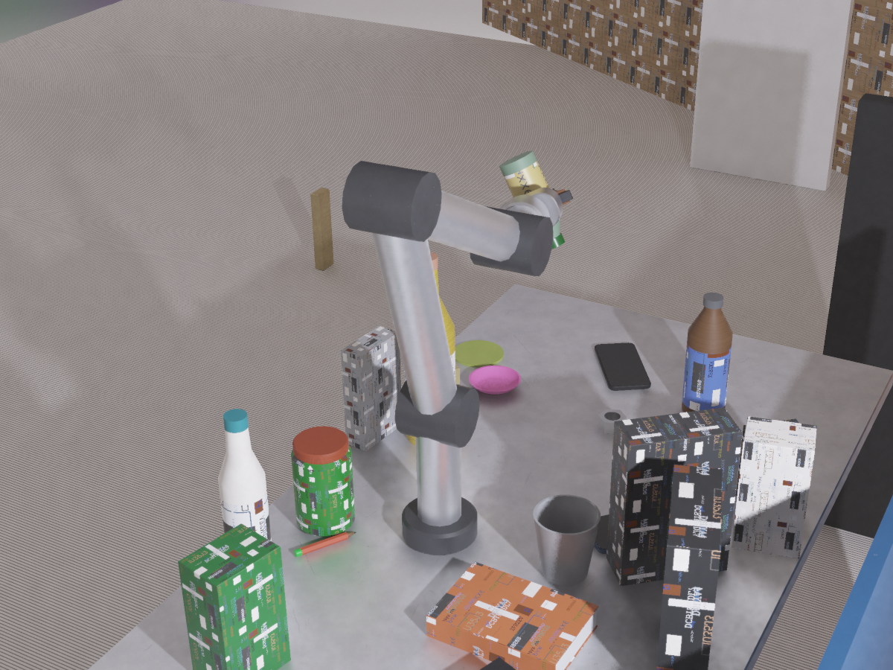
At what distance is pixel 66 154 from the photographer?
535.2 centimetres

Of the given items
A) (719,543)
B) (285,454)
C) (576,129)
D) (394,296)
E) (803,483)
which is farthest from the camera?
(576,129)

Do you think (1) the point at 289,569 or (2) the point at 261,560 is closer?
(2) the point at 261,560

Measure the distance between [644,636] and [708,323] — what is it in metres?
0.550

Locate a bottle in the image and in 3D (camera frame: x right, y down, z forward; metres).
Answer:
(707,357), at (0.393, 0.034, 2.011)

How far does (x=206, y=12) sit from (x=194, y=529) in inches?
182.83

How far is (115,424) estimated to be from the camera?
3.578 meters

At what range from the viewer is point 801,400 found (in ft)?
6.923

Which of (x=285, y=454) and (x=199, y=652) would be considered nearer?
(x=199, y=652)

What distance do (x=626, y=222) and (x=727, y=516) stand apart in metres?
3.069

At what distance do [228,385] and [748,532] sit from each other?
2228 mm

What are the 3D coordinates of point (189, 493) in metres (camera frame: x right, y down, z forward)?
(-0.636, 0.391, 3.298)

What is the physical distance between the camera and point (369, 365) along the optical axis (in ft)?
6.378

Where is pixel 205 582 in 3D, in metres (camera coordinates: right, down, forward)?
(-0.268, 0.274, 1.478)

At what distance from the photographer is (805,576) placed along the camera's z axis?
2986 mm

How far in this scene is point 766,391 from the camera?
2.137 metres

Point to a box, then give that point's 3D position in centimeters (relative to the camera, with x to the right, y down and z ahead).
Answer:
(236, 603), at (-23.6, 30.1, 149.6)

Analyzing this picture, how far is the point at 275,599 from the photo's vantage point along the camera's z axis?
5.077 feet

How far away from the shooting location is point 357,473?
1951mm
